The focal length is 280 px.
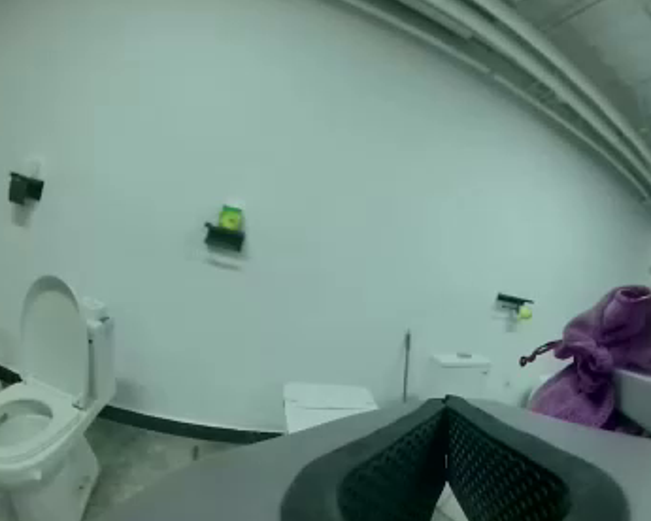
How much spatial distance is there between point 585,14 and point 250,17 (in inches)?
80.13

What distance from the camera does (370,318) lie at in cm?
158.1

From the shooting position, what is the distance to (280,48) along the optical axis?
54.92 inches

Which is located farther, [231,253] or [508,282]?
[508,282]

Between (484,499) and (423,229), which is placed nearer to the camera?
(484,499)

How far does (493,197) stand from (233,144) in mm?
1572

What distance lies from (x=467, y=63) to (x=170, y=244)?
2.05 metres

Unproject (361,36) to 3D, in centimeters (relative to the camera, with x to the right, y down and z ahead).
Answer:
(11.0, -129.4, 143.8)

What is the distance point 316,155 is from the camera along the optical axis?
1471 mm

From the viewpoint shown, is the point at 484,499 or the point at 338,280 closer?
the point at 484,499

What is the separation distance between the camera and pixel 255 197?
1453 millimetres

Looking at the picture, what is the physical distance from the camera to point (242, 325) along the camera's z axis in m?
1.49

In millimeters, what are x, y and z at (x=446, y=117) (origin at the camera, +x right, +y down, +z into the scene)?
(689, -901, 1548)

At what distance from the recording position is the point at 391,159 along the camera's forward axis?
1.52 meters

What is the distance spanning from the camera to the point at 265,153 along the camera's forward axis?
1440 mm

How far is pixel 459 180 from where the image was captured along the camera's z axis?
1.59 meters

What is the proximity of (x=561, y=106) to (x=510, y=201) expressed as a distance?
0.98m

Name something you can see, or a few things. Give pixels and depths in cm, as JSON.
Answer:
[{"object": "cloth", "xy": [625, 348], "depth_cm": 10.1}]
